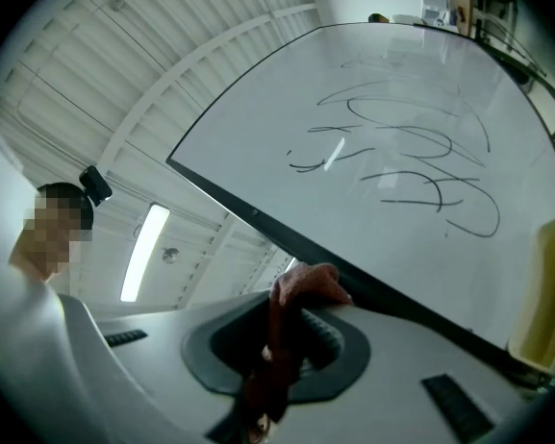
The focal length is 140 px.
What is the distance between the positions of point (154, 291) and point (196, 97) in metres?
2.541

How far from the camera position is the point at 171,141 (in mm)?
1151

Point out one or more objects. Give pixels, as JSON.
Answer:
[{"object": "whiteboard", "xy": [404, 97]}, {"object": "pale yellow block", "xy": [548, 289]}, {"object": "cloth", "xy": [303, 287]}]

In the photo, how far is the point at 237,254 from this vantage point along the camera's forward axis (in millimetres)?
2727

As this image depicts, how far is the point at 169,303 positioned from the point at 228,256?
1311 mm

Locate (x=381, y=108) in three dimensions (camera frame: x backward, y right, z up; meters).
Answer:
(-0.131, 0.133, 0.144)

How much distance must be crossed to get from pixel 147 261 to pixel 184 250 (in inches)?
28.69

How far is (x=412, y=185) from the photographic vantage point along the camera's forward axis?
9.8cm

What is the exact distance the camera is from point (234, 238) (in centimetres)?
248.5

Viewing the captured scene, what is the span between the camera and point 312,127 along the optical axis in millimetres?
162

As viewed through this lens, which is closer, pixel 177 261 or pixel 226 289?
pixel 177 261

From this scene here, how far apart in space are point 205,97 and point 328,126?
5.795 feet

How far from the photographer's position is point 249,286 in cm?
313.1

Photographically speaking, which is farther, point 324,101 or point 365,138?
point 324,101

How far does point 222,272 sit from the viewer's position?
101.38 inches

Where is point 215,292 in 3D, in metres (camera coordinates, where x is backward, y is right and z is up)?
(-2.661, -1.243, -1.437)

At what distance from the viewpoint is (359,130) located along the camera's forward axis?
0.442 feet

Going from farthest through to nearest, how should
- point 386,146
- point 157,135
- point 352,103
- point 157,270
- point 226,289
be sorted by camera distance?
point 226,289 → point 157,270 → point 157,135 → point 352,103 → point 386,146
